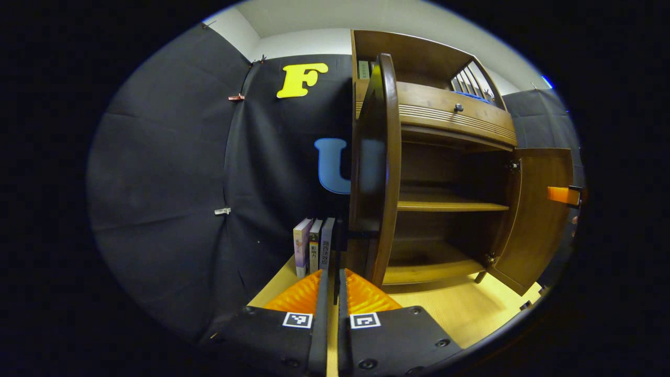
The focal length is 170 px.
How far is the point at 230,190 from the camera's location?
0.80 metres

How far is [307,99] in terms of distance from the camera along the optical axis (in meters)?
0.79

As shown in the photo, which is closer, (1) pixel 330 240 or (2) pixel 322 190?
(1) pixel 330 240

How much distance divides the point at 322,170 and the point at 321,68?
720 millimetres

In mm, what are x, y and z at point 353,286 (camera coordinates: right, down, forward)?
(13, 77, 102)

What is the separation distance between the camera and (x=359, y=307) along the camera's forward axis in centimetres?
7.3

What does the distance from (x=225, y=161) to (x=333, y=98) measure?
2.285 ft

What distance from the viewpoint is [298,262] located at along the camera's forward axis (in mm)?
590

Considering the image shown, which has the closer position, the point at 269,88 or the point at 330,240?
the point at 330,240

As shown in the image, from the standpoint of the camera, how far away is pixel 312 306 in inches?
2.96

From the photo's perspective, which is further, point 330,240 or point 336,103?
point 336,103

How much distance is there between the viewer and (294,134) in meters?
0.82

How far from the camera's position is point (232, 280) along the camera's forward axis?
2.569 ft

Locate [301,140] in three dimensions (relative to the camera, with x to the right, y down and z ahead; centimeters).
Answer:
(-17.1, -30.2, 82.1)

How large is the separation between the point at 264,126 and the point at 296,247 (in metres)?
0.73

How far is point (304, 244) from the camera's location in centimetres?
58.5

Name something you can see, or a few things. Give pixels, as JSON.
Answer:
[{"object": "light wooden floor", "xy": [460, 309]}]

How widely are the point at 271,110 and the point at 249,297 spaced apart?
56.55 inches
